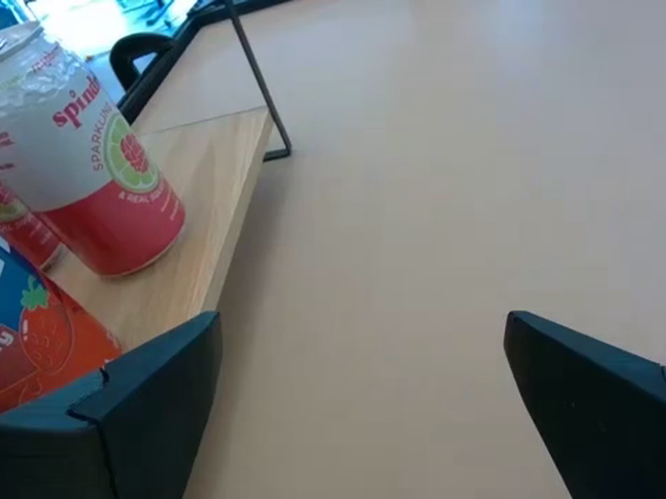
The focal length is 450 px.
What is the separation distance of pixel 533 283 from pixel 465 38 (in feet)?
1.037

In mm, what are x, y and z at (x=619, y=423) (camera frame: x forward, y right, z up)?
(72, 46, -28)

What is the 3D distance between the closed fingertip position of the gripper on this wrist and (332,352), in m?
0.138

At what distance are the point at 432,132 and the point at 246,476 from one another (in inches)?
10.88

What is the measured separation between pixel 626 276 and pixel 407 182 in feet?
0.491

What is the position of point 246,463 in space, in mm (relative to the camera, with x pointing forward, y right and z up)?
(212, -42, -102)

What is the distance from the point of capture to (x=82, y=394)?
0.064 meters

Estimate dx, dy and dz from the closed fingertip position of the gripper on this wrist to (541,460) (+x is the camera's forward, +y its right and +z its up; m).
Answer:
(0.070, 0.076, -0.064)

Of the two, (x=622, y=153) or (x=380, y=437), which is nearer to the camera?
(x=380, y=437)

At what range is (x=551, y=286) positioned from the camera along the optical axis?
23.3 cm

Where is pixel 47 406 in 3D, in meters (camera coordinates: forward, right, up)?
(0.061, -0.040, -0.022)

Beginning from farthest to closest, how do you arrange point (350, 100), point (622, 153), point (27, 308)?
point (350, 100), point (622, 153), point (27, 308)

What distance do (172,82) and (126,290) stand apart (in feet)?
1.495

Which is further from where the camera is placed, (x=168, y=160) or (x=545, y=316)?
(x=168, y=160)

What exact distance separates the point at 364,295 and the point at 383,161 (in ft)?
0.428

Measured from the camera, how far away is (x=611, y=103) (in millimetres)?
321

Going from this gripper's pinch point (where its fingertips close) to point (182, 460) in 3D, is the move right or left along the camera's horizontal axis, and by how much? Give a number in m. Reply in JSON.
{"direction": "left", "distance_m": 0.036}

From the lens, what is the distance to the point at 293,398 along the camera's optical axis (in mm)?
229

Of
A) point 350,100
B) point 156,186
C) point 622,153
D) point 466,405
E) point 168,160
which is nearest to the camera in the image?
point 466,405

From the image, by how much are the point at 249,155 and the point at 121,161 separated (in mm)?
111

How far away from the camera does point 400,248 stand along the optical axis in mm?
281

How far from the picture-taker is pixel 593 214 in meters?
0.258

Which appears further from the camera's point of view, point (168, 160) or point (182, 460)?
point (168, 160)

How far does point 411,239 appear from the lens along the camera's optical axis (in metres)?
0.284

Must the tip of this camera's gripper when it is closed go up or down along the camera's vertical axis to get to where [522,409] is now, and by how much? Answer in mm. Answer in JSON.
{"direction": "down", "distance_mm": 49}

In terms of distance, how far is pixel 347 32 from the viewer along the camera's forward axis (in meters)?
0.554

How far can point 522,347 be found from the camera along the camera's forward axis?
3.94 inches
